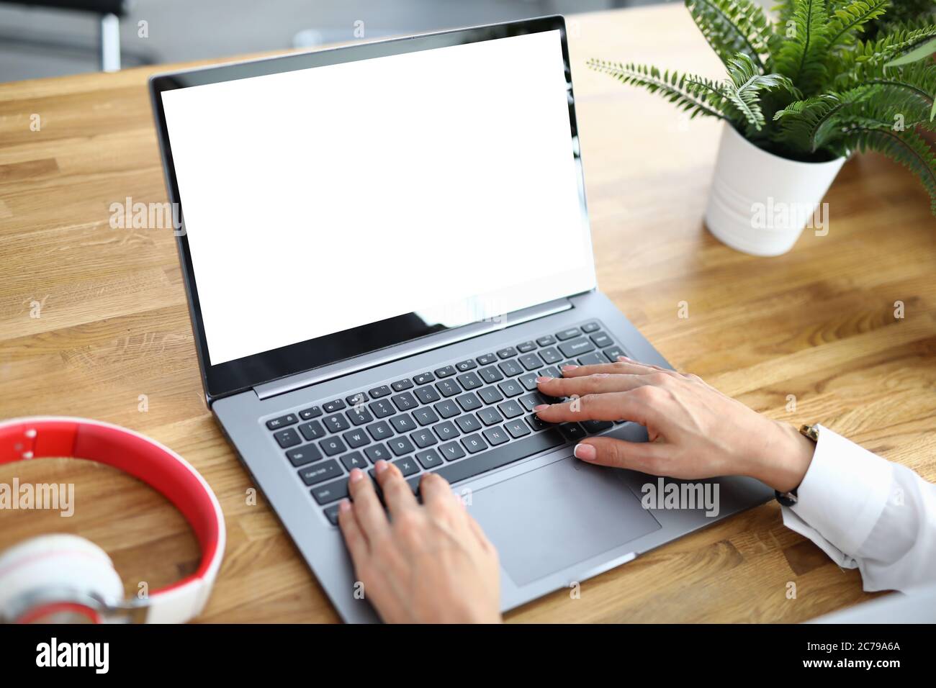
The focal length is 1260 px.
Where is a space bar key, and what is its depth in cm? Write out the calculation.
Pixel: (501, 456)
Endpoints: (442, 476), (561, 435)
Size in pixels = √((561 − 442)² + (476 − 435)²) = 126 px
Real size ≈ 9.6 cm
Depth = focal length × real size ÷ size in pixels = 1260 × 9.6 ÷ 126 = 96.0 cm
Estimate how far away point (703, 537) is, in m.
0.954
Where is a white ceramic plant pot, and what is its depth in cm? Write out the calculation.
Pixel: (765, 198)
Endpoints: (712, 188), (826, 207)
Size in pixels = √((826 − 712)² + (207 − 188)²) = 116 px
Real size ≈ 11.0 cm
Depth = focal length × real size ÷ size in pixels = 1260 × 11.0 ÷ 116 = 119.5 cm
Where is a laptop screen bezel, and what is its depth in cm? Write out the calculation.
Pixel: (348, 337)
Endpoints: (202, 382), (453, 30)
Size in pixels = √((453 − 202)² + (382 − 30)²) = 432 px
Real size ≈ 33.2 cm
Depth = focal length × real size ÷ size in pixels = 1260 × 33.2 ÷ 432 = 96.8 cm
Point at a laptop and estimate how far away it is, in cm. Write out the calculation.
Pixel: (407, 292)
Endpoints: (276, 58), (571, 582)
Size in pixels = √((571 − 276)² + (582 − 58)²) = 601 px
Real size ≈ 46.5 cm
Depth = focal length × real size ÷ size in pixels = 1260 × 46.5 ÷ 601 = 97.5 cm
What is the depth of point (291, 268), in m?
0.966
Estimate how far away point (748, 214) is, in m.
1.225
